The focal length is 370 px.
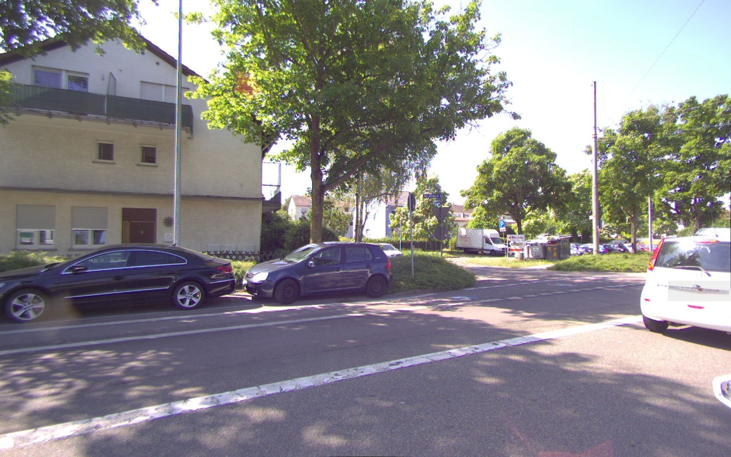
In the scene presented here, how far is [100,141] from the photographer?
17314 mm

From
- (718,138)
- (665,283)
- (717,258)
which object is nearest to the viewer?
(665,283)

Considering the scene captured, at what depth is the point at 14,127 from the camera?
14.9 m

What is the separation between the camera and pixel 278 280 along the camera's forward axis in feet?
30.1

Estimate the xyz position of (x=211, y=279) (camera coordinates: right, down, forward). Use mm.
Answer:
(-3574, 1065, 8569)

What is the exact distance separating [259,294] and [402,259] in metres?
6.23

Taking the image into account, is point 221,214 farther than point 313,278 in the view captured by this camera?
Yes

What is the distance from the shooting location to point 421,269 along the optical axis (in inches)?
524

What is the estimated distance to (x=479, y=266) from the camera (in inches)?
833

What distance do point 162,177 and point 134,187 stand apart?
3.96 feet

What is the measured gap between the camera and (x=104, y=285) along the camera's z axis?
7.52m

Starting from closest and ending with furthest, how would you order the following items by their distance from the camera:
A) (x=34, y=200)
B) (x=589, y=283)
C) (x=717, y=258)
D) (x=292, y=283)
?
1. (x=717, y=258)
2. (x=292, y=283)
3. (x=589, y=283)
4. (x=34, y=200)

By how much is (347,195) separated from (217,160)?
313 inches

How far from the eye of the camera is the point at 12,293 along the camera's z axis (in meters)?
6.89

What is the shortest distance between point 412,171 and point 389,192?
71.5 inches

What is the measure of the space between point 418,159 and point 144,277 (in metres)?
17.4

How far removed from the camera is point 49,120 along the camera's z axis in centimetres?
1507

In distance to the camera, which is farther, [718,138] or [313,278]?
[718,138]

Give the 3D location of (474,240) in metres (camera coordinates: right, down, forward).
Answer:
(13.12, 1.12, 46.27)

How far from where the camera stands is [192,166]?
1728 cm

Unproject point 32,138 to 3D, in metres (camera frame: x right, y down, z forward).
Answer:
(-13.49, -3.56, 15.04)

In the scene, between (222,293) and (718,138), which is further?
(718,138)

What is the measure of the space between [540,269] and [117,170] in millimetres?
20339
